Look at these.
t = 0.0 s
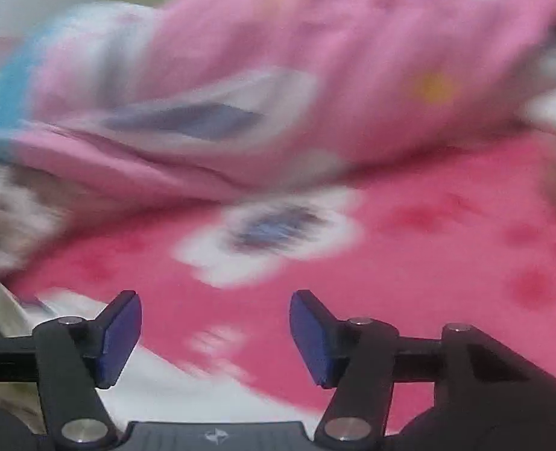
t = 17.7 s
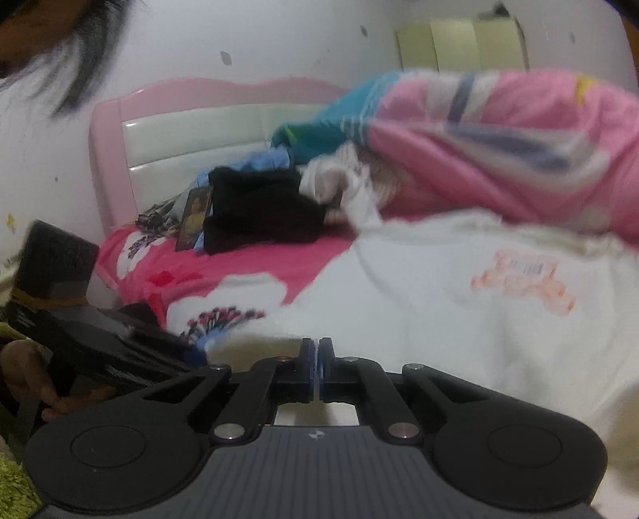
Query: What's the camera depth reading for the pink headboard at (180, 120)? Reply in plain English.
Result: Looking through the camera, the pink headboard at (180, 120) is about 105.1 cm away.
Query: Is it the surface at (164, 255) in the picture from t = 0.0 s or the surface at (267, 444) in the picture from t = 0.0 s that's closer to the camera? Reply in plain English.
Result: Of the surface at (164, 255) in the picture from t = 0.0 s and the surface at (267, 444) in the picture from t = 0.0 s, the shallower in depth is the surface at (267, 444) in the picture from t = 0.0 s.
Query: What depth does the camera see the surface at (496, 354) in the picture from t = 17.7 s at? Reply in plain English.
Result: The picture puts the surface at (496, 354) in the picture from t = 17.7 s at a depth of 19.8 cm.
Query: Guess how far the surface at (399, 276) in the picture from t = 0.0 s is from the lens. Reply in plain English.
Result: The estimated depth of the surface at (399, 276) in the picture from t = 0.0 s from the camera is 48.3 cm.
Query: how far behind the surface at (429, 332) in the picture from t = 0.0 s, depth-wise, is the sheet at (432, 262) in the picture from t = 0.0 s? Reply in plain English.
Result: The distance from the camera to the sheet at (432, 262) in the picture from t = 0.0 s exceeds that to the surface at (429, 332) in the picture from t = 0.0 s by 9.6 cm.
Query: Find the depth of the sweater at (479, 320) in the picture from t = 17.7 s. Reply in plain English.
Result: The picture puts the sweater at (479, 320) in the picture from t = 17.7 s at a depth of 24.2 cm.
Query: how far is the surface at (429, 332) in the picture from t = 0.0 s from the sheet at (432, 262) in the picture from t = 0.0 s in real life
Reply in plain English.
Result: The sheet at (432, 262) in the picture from t = 0.0 s and the surface at (429, 332) in the picture from t = 0.0 s sit about 11.6 cm from each other.
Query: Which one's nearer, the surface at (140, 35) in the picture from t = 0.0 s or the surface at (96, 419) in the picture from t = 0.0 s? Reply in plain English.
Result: Of the surface at (140, 35) in the picture from t = 0.0 s and the surface at (96, 419) in the picture from t = 0.0 s, the camera is closer to the surface at (96, 419) in the picture from t = 0.0 s.
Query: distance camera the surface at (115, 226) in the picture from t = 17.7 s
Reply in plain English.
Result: Seen from the camera, the surface at (115, 226) in the picture from t = 17.7 s lies at a depth of 97.6 cm.
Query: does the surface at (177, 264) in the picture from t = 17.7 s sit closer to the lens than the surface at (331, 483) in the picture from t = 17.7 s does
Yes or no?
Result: No
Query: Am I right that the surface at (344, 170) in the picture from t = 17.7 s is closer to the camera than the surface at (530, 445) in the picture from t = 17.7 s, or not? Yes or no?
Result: No
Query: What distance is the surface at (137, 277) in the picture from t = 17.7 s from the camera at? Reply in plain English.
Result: Looking through the camera, the surface at (137, 277) in the picture from t = 17.7 s is about 50.1 cm away.
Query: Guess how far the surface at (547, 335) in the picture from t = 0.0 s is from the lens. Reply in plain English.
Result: The surface at (547, 335) in the picture from t = 0.0 s is at a depth of 33.6 cm.
